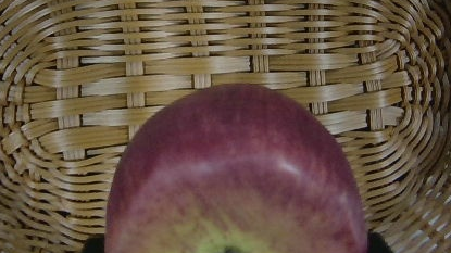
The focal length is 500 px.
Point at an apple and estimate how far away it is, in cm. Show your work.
Pixel: (236, 236)
Opposite edges: (107, 209), (362, 209)
Size in pixels = 362 - 107 = 255 px
Actual size ≈ 6.3 cm
Depth = focal length × actual size / size in pixels = 500 × 6.3 / 255 = 12.4 cm
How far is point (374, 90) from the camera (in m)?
0.272
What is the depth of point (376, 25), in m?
0.268
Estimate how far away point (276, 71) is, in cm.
26.2
